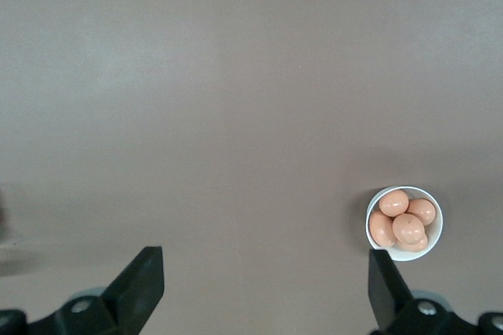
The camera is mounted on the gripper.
Query: The eggs @ <396, 204> gets reached by a sideways scan starting at the image centre if the scan goes which way, right or left?
(A) left (B) right
Result: B
Query: If someone looks at a mirrored copy of this photo, which side, right or left, should they search for the bowl @ <371, 227>?
(A) left (B) right
Result: A
Query: Sorting detections by x ascending, would the bowl @ <371, 227> come after or before an object sitting exactly at the image centre?
(A) after (B) before
Result: A
